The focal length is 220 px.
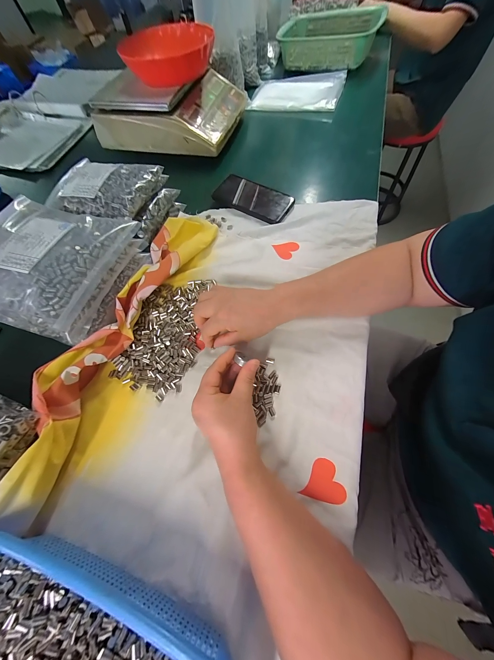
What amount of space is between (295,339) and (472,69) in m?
1.349

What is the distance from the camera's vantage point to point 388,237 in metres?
1.563

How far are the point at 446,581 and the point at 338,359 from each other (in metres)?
0.345

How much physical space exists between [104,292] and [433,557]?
0.605 metres

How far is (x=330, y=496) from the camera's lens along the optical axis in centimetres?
24.3

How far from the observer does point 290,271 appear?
0.381 metres

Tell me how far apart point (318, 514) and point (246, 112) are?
919mm

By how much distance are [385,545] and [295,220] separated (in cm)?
54.1

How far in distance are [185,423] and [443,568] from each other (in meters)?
0.410

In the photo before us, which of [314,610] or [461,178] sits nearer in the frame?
[314,610]

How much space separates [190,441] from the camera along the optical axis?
279 millimetres

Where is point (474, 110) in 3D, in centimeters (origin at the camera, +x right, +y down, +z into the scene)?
(104.2, -100.5, 101.8)

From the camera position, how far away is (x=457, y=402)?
8.65 inches

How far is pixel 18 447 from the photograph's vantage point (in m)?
0.241

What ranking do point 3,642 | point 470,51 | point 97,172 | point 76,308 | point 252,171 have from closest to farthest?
1. point 3,642
2. point 76,308
3. point 97,172
4. point 252,171
5. point 470,51

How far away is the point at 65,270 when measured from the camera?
282 millimetres

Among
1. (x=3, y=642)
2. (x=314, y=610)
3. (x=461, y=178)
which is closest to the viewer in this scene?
(x=314, y=610)

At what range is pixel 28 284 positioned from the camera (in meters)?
0.271

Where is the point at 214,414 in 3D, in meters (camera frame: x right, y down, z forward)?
(-0.034, 0.087, 0.228)

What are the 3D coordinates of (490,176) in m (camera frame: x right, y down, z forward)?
(1.417, -0.891, 1.294)

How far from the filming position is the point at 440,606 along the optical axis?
0.320 m

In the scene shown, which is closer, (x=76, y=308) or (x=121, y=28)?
(x=76, y=308)

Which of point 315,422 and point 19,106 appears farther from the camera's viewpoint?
point 19,106
